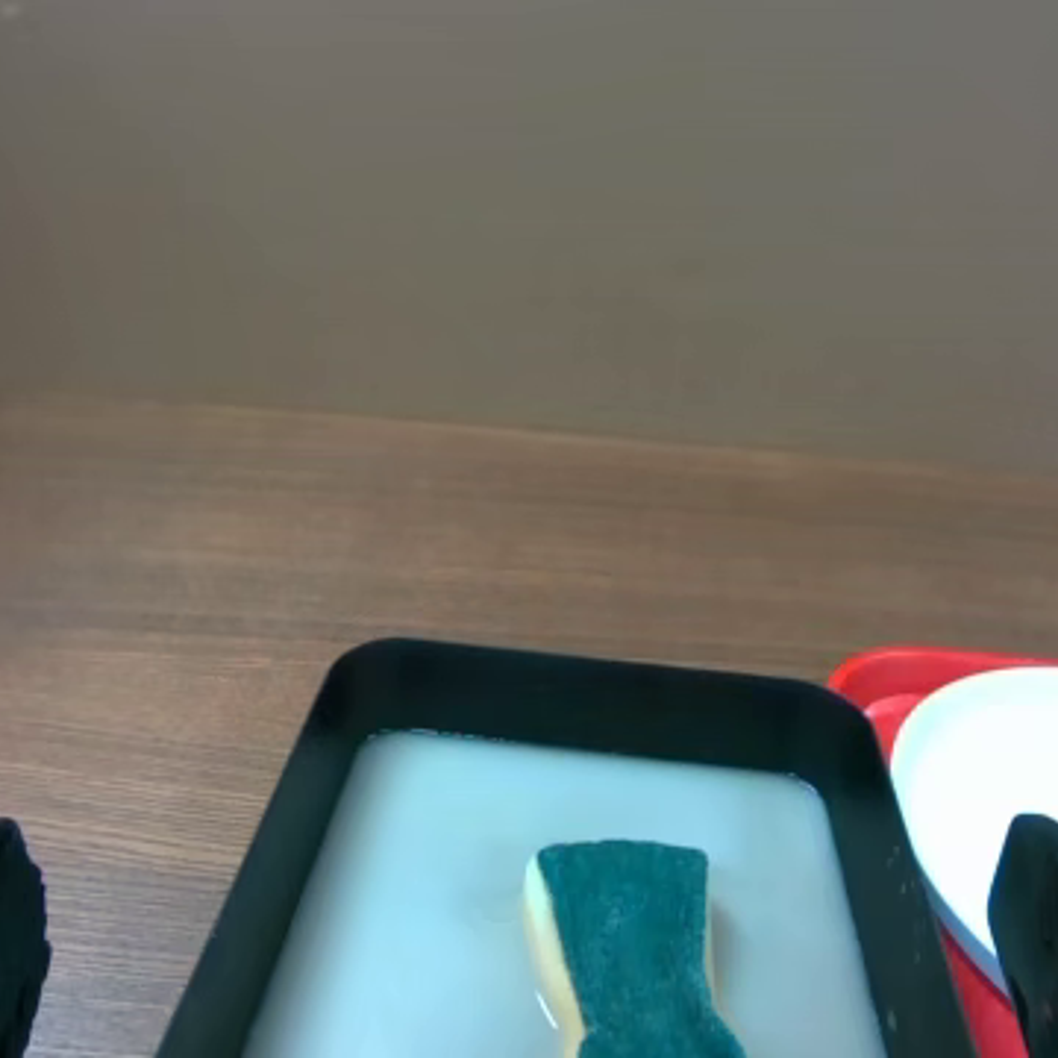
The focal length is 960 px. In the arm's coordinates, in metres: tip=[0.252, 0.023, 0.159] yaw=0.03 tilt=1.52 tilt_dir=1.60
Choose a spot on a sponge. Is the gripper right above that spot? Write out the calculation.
Sponge: pixel (618, 930)
Spot straight below the gripper: below the picture
Gap right in the picture ≈ 0.035 m
Gap up in the picture ≈ 0.103 m
Picture right, in the arm's axes = (cos(yaw), sin(yaw)) = (cos(0.03), sin(0.03)) = (1.000, 0.030)
Picture up, in the arm's axes = (-sin(yaw), cos(yaw)) = (-0.030, 1.000)
Move = gap right × picture right + gap up × picture up = 0.035 × (1.000, 0.030) + 0.103 × (-0.030, 1.000) = (0.032, 0.104) m
Target = tip + move = (0.252, 0.023) + (0.032, 0.104) = (0.284, 0.127) m
Length of the move = √(0.032² + 0.104²) = 0.109 m
Lined up (within 0.02 m)? 0.109 ≥ 0.02, so no
